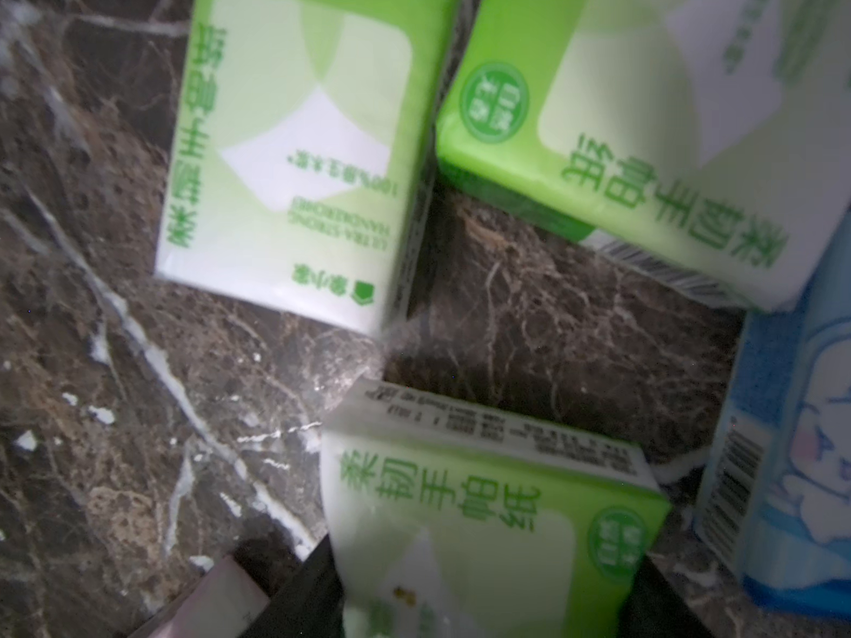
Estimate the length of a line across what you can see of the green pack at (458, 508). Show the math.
Actual size ≈ 6.3 cm
Endpoints: (324, 508), (669, 508)
Apparent size = 669 - 324 = 345 px
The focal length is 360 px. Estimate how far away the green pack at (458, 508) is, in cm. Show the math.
Distance from the camera = focal length · actual size / apparent size = 360 · 6.3 / 345 = 6.6 cm
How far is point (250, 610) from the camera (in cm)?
7.2
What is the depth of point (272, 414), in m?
0.11
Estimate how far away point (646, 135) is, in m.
0.06
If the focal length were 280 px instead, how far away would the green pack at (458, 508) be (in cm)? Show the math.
Distance from the camera = focal length · actual size / apparent size = 280 · 6.3 / 345 = 5.1 cm
